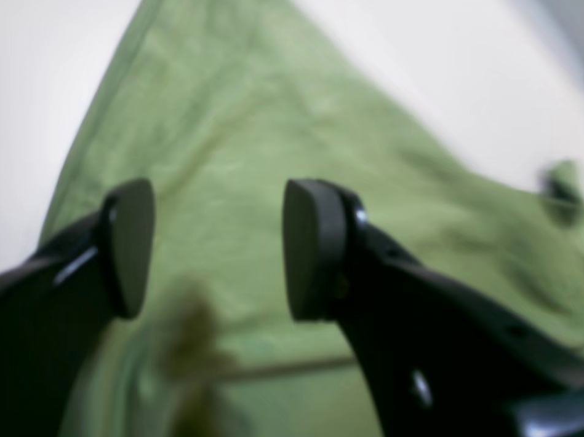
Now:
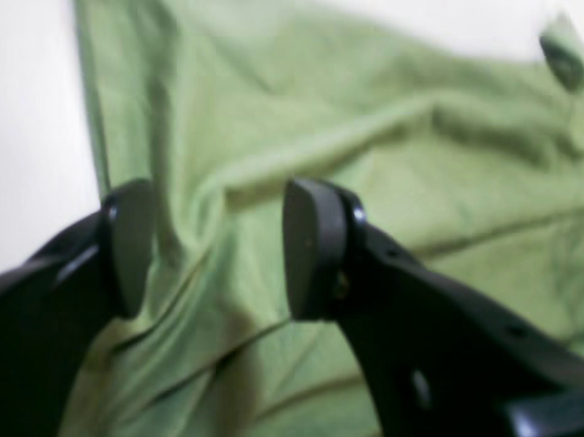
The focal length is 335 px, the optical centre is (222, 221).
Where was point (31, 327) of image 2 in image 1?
on the gripper
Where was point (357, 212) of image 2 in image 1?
on the gripper
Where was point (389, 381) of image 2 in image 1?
on the gripper
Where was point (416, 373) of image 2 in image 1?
on the gripper
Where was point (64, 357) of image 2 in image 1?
on the gripper
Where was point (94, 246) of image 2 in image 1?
on the gripper
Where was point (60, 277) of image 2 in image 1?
on the gripper
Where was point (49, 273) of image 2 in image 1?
on the gripper
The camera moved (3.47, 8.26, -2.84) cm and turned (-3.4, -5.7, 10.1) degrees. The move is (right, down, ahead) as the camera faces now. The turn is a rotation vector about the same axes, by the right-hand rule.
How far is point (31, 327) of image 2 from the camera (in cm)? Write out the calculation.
Match in image 1: it moves with the camera, so can't triangulate
Estimated depth ~ 6.4 cm
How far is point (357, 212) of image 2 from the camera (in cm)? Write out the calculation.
Match in image 1: it moves with the camera, so can't triangulate
Estimated depth ~ 8.5 cm
